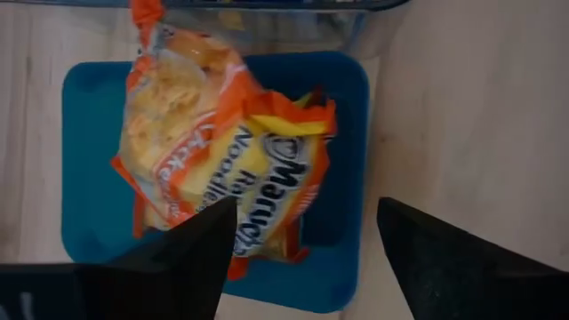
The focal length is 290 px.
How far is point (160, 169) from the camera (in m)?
0.129
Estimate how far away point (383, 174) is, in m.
0.187
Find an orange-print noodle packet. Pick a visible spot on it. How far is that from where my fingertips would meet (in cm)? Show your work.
Where the fingertips would meet: at (313, 212), depth ≈ 11.0 cm
Orange-print noodle packet: at (218, 152), depth ≈ 12.0 cm
Ahead = object depth − fingertip depth = 12.0 − 11.0 = 1.0 cm
Right of the fingertips ≈ -3.9 cm
Down from the fingertips ≈ -2.3 cm
Straight-line distance = √(ahead² + right² + down²) = √(1.0² + (-3.9)² + (-2.3)²) = 4.6 cm
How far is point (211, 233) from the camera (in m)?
0.077
